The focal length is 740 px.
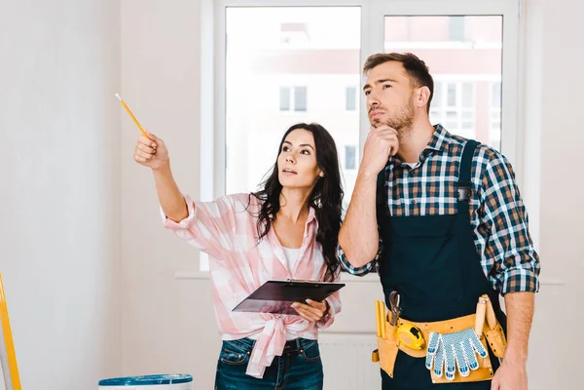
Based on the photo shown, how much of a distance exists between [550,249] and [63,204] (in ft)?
6.54

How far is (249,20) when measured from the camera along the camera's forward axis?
3.57 meters

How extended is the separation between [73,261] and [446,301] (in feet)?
4.56

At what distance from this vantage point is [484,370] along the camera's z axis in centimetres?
183

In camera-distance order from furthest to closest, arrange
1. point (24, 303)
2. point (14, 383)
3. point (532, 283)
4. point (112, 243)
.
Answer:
point (112, 243)
point (24, 303)
point (532, 283)
point (14, 383)

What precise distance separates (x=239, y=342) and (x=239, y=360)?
48mm

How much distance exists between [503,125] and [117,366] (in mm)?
2061

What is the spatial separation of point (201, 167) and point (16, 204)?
1.23m

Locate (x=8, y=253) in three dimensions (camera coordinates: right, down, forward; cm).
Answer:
(-79, 16, 207)

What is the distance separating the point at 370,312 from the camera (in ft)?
10.6

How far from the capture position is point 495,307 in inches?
75.0

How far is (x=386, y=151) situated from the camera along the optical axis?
6.26ft

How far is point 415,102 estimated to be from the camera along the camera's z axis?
6.62 ft

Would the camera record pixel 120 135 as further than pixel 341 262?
Yes

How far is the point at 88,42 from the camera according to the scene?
280 cm

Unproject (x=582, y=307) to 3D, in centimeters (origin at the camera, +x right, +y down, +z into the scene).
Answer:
(123, 48, 315)

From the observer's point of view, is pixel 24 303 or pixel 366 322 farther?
pixel 366 322

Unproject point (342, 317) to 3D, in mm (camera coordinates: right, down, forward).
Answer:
(218, 531, 3232)

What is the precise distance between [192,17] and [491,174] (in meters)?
1.84

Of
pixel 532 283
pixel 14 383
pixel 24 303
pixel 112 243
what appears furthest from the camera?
pixel 112 243

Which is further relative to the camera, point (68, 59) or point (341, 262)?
point (68, 59)

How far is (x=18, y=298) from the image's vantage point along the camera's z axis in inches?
84.7

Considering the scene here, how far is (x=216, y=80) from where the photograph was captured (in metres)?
3.55
